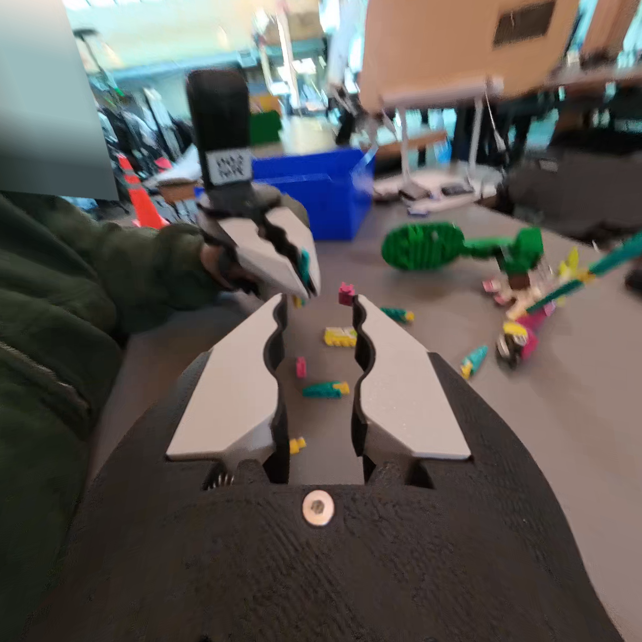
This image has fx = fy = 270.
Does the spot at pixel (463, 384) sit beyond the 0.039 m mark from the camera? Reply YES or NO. YES
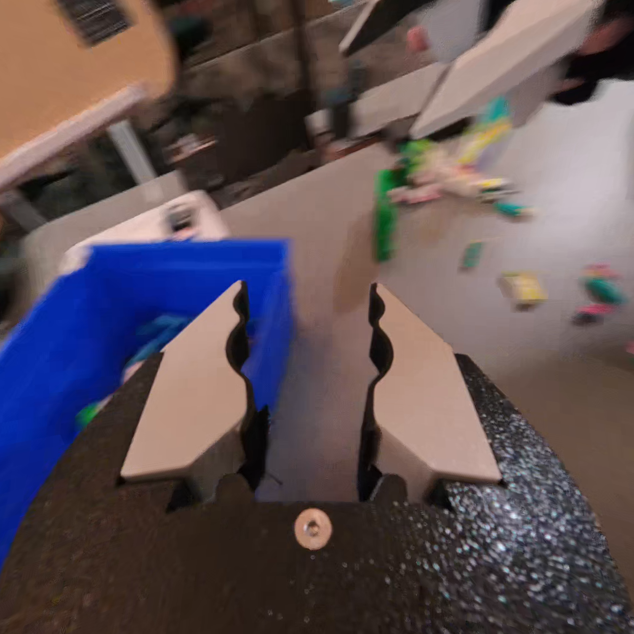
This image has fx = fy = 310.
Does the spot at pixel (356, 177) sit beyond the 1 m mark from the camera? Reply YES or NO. NO
